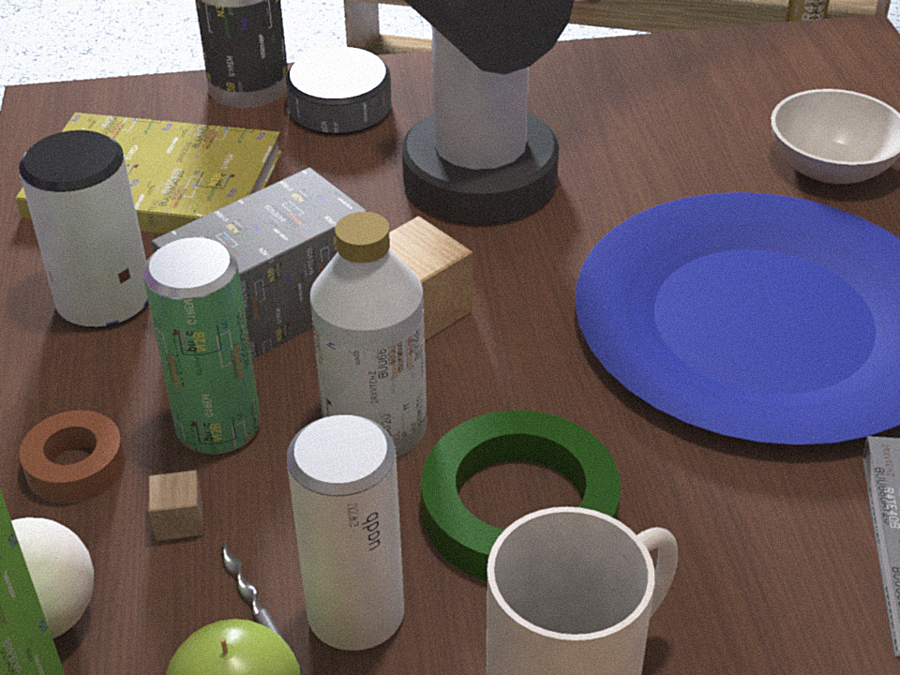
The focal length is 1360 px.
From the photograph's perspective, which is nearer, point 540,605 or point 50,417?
point 540,605

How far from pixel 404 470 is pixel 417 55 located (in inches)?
19.17

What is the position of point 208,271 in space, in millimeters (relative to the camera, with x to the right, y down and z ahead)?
(-135, -37, 764)

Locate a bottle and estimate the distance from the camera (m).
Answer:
(370, 333), 0.766 m

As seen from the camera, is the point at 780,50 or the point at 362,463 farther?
the point at 780,50

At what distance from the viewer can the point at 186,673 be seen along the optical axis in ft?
2.158

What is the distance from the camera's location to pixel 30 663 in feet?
2.204

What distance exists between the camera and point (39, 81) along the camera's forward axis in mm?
2349

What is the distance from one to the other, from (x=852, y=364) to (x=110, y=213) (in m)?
0.491

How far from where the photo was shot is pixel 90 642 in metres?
0.741

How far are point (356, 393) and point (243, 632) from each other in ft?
0.578

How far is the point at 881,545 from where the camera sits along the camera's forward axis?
780 mm

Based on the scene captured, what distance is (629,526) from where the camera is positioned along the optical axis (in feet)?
2.614

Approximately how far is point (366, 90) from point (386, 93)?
2.3 cm

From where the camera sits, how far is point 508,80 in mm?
961

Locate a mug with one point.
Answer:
(574,593)

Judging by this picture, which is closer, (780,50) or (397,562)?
(397,562)

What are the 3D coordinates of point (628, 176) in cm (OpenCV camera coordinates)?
(13.8, -12.4, 105.5)

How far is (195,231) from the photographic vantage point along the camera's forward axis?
889 mm
